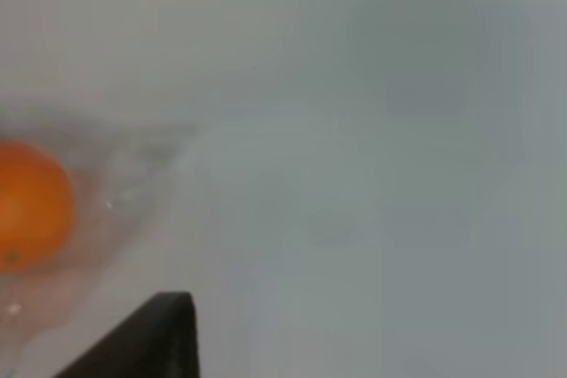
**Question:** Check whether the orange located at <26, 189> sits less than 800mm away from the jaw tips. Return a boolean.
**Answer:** True

